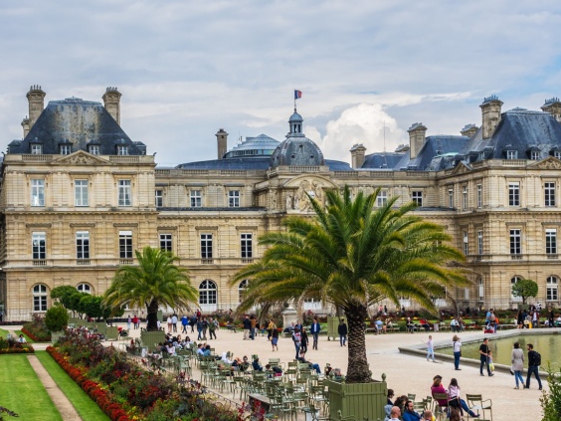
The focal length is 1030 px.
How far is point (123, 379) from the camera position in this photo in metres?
29.4

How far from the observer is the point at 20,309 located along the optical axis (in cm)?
6960

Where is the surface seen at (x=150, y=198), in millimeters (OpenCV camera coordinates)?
(-9096, -836, 72510)

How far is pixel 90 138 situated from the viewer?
72.4 meters

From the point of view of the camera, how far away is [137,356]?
145 ft

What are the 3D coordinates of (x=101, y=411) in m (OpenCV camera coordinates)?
(-4.84, 5.45, 28.04)

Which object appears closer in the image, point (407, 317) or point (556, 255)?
point (407, 317)

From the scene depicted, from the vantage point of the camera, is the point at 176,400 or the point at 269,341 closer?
the point at 176,400

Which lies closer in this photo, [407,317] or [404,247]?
[404,247]

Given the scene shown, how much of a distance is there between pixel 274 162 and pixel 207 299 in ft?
38.2

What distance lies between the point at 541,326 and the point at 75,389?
36029 millimetres

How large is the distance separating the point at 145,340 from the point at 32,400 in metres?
19.0

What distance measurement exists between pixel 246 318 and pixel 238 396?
24818mm

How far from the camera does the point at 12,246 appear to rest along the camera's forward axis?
69449mm

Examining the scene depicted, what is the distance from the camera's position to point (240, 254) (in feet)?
251

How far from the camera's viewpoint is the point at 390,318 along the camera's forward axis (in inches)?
2580

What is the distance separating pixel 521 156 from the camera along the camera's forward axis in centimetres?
7762

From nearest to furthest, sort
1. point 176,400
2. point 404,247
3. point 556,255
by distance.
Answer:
point 176,400 → point 404,247 → point 556,255

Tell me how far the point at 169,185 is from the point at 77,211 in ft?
32.4

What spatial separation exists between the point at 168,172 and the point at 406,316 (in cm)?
2161

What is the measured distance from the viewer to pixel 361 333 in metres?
28.9

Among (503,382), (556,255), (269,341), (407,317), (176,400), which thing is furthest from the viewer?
(556,255)

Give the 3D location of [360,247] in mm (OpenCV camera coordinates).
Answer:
(2208, 1015, 28330)
